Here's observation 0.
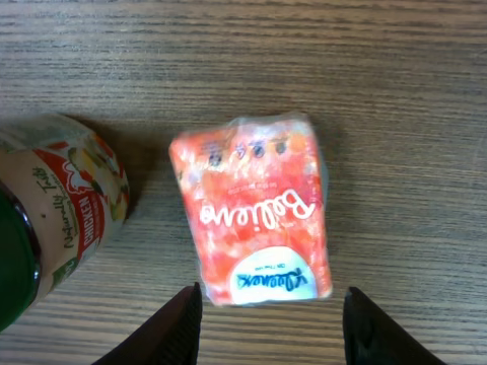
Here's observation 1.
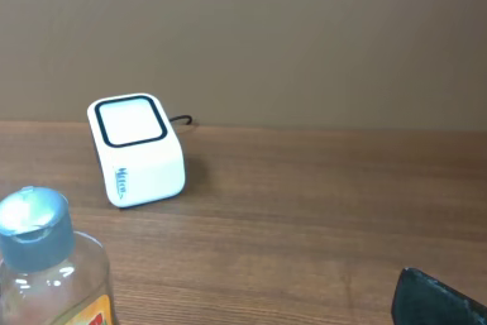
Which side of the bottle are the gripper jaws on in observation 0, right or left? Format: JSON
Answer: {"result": "right"}
